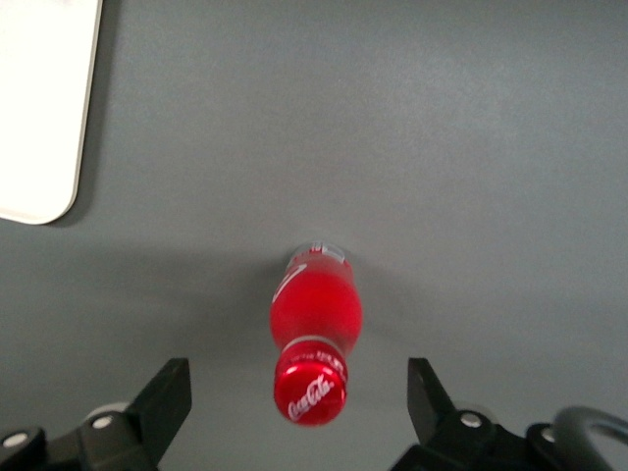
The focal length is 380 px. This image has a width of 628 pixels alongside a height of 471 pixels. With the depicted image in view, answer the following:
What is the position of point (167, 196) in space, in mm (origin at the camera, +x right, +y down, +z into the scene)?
(-121, -32, 302)

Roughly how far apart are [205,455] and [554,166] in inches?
15.15

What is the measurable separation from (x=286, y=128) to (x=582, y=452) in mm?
264

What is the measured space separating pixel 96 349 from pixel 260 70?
269 mm

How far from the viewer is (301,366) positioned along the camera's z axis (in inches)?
5.08

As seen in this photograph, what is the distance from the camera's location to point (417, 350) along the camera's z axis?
320 millimetres

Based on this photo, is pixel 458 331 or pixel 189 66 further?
pixel 458 331

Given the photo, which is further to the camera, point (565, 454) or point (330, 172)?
point (330, 172)

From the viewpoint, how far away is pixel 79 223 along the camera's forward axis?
305mm

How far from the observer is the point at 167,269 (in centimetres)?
31.0

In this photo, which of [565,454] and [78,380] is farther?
[78,380]

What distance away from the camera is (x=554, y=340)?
31.9 cm

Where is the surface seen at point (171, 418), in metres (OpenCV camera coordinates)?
(-0.049, 0.060, 0.124)

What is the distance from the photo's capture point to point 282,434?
0.331 m

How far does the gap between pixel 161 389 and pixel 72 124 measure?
0.853ft

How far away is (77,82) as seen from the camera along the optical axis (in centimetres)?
28.5

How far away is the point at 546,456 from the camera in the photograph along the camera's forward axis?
0.270 ft
